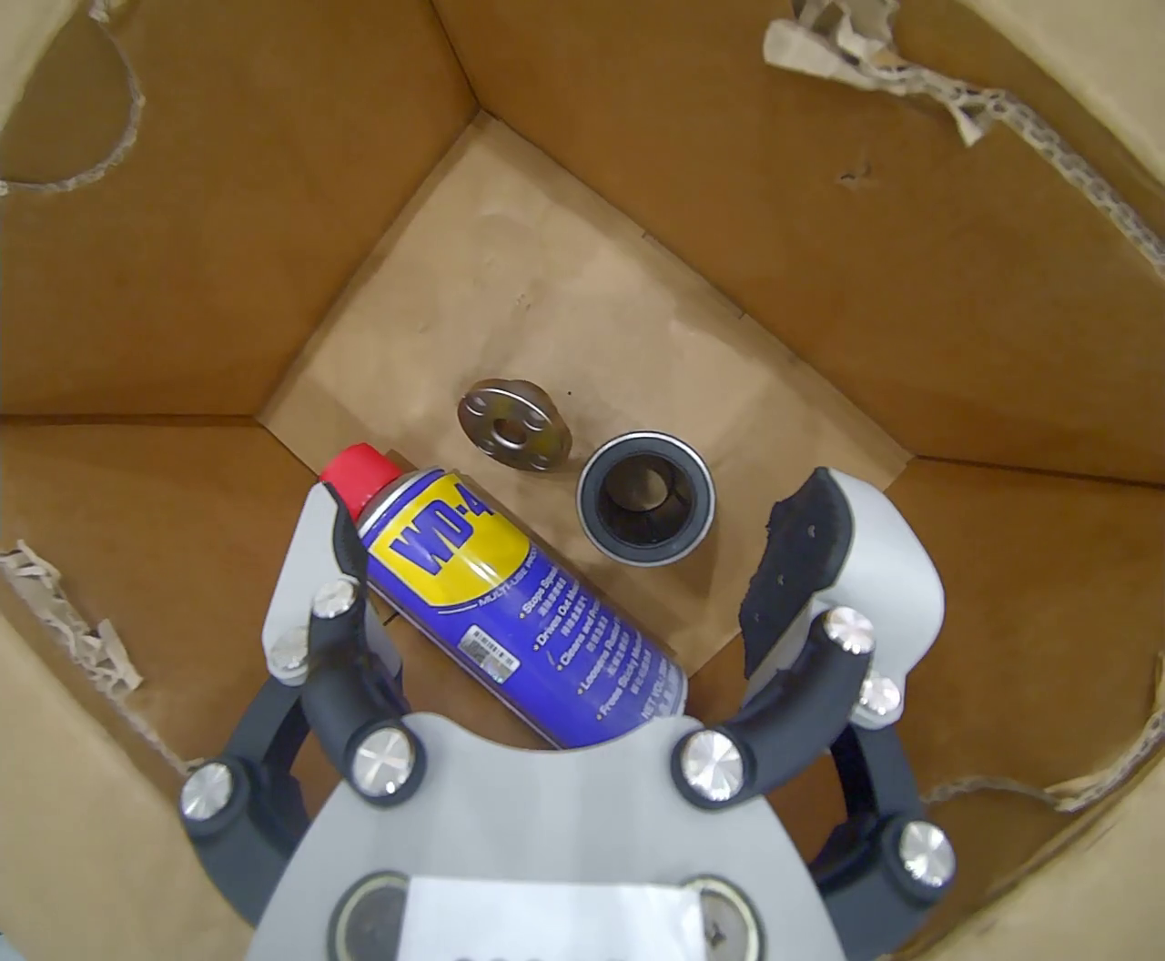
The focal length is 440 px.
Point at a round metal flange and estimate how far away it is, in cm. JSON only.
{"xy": [516, 424], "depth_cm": 20.5}
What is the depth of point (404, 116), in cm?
18.8
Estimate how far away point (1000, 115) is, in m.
0.068
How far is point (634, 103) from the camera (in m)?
0.136
